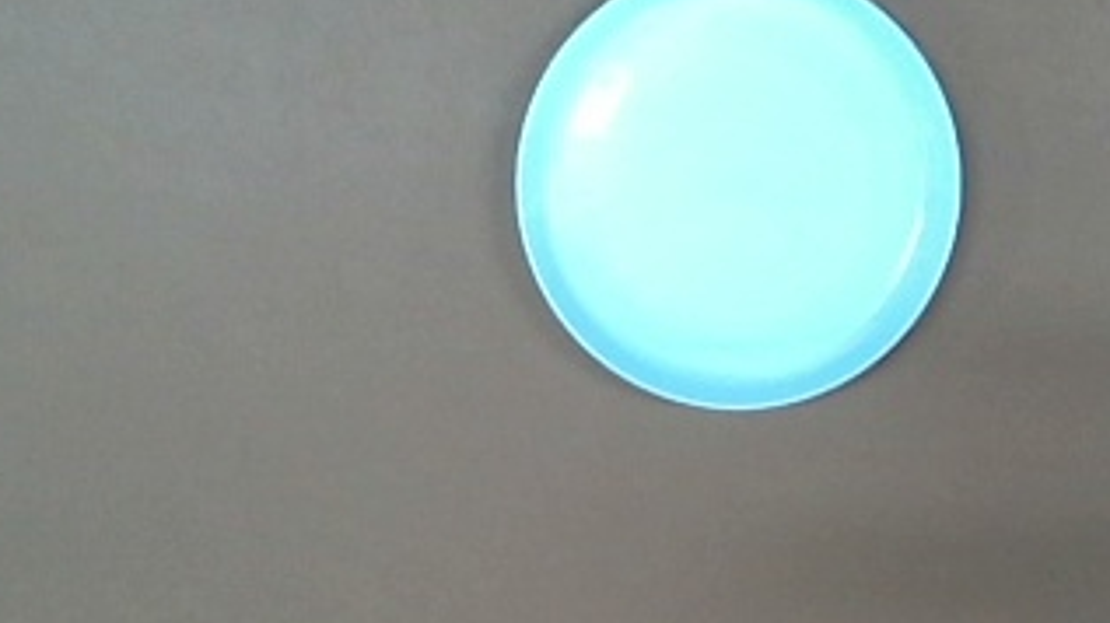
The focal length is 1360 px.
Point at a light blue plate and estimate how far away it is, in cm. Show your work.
Pixel: (737, 169)
Endpoints: (516, 183), (961, 183)
Span in pixels = 961 − 516 = 445 px
True span ≈ 18.6 cm
Depth = focal length × true span / span in pixels = 1360 × 18.6 / 445 = 56.8 cm
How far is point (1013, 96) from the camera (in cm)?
58.0
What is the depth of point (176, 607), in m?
0.618
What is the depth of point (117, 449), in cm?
60.4
